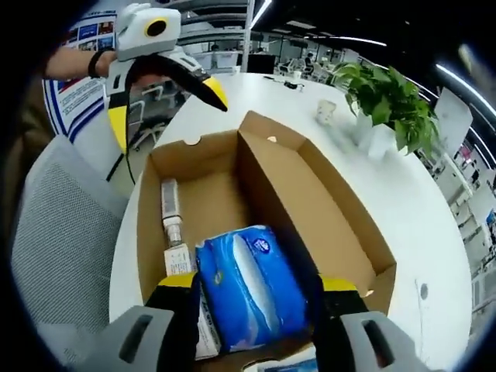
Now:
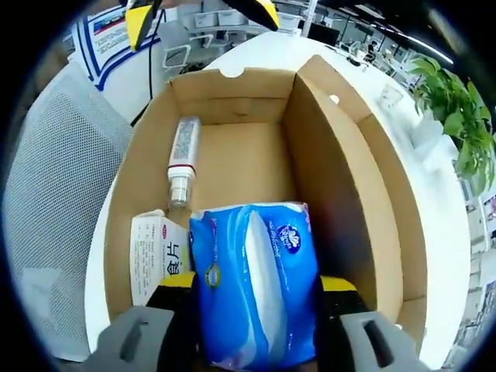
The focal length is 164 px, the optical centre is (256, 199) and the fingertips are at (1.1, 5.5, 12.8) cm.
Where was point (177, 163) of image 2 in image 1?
[168, 215]
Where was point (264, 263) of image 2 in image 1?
[248, 262]
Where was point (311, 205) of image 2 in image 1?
[271, 224]
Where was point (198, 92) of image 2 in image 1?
[170, 160]
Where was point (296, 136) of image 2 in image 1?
[248, 178]
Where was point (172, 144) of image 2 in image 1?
[161, 202]
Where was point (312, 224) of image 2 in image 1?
[275, 233]
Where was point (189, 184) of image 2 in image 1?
[180, 228]
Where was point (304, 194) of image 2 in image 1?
[264, 217]
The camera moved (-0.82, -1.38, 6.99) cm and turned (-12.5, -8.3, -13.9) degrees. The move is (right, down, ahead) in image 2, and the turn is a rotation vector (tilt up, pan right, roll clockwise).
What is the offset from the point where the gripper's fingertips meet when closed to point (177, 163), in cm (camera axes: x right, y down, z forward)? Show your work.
Match in image 1: (168, 215)
Lens distortion: too large to triangulate
Estimated depth ≈ 15.2 cm
Right of the camera ≈ -8.1 cm
Down from the camera ≈ -3.8 cm
Offset = (right, down, depth) - fingertips = (-8.1, -3.8, 15.2) - (1.1, 5.5, 12.8) = (-9.2, -9.3, 2.4) cm
Between the fingers? no
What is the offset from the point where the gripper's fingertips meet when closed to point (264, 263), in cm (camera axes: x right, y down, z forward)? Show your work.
Match in image 1: (248, 262)
Lens distortion: small
With the camera's turn undone = (248, 262) rotated by (12.5, 8.3, 13.9) degrees = (262, 223)
Shift in y = 223 - 263 = -40 px
Pixels from centre = 223 - 199 = 24 px
Depth = (focal length × move down - pixels from centre × move ahead) / shift = (164 × (-1.38) - 24 × 6.99) / (-40) = (-226.32 - 167.76) / (-40) = -394.08 / (-40) = 9.9 cm
Right of the camera ≈ 0.5 cm
Down from the camera ≈ 4.0 cm
Offset = (right, down, depth) - fingertips = (0.5, 4.0, 9.9) - (1.1, 5.5, 12.8) = (-0.6, -1.5, -2.9) cm
Between the fingers? maybe
